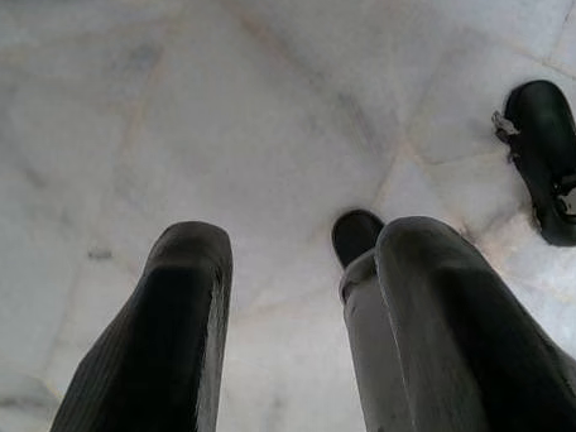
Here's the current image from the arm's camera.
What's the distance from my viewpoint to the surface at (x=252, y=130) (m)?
0.610 m

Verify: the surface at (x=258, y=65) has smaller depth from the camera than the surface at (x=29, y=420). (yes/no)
Yes

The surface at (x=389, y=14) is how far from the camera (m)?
0.580 m

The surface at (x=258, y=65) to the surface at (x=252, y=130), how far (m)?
0.077 m

